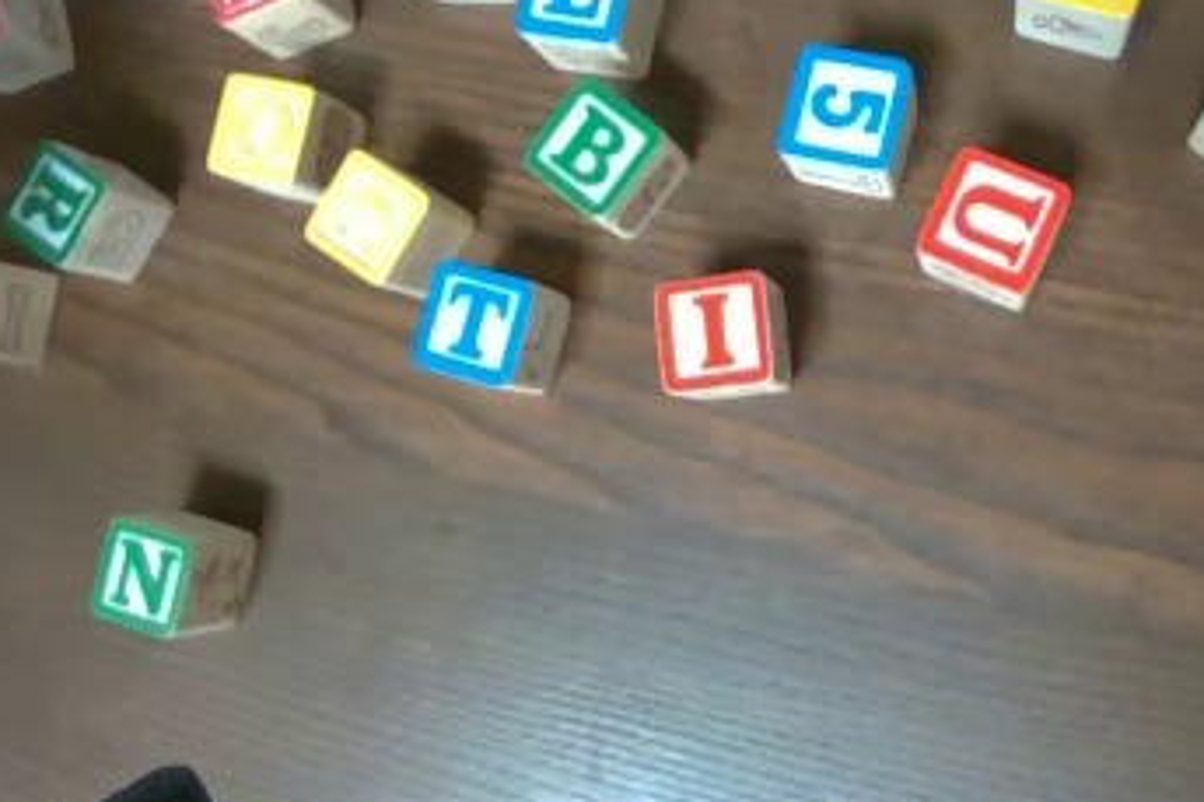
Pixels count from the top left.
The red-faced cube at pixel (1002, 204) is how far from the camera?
28.4 cm.
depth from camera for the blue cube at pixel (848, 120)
29.3 cm.
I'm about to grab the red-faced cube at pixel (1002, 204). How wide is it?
3.1 cm.
